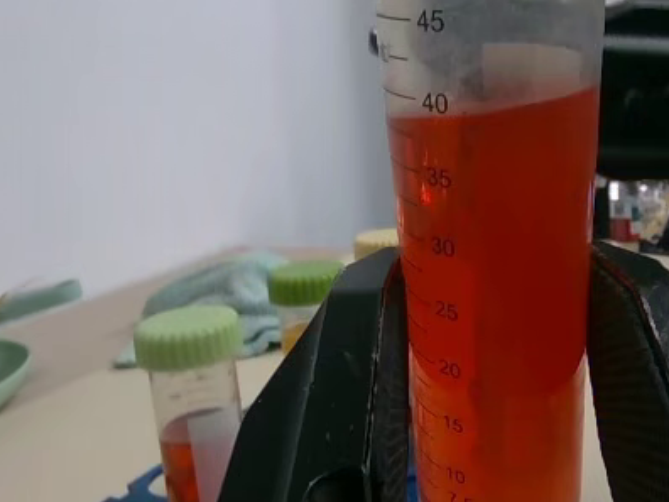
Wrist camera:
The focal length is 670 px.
Measured side to side, is the green cap at pixel column 191, row 337 larger than 0.02m? Return JSON.
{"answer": true}

Compute the depth of the green cap at pixel column 191, row 337 in camera coordinates. (in metres) Return JSON.
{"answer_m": 0.214}

